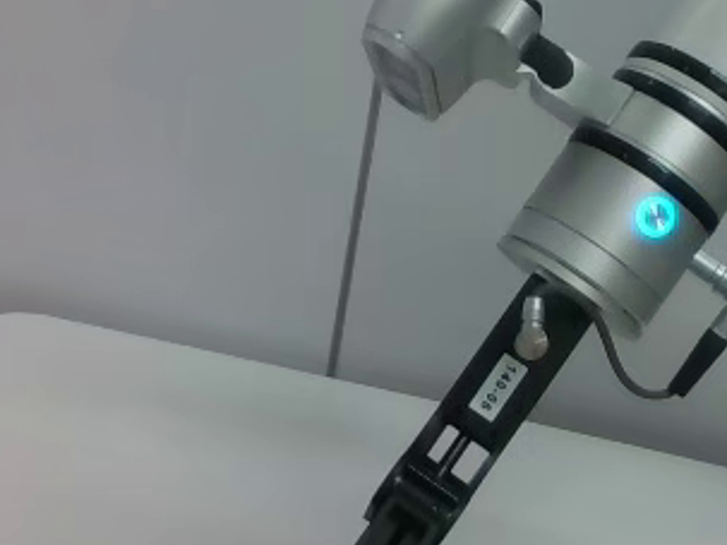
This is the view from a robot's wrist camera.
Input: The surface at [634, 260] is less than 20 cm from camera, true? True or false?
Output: false
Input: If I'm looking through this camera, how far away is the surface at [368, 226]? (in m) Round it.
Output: 0.76 m
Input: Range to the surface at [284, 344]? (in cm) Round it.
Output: 79 cm
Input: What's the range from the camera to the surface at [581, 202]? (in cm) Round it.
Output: 44 cm
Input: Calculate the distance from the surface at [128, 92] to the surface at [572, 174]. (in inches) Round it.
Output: 15 in
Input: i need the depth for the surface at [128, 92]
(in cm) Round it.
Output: 76 cm
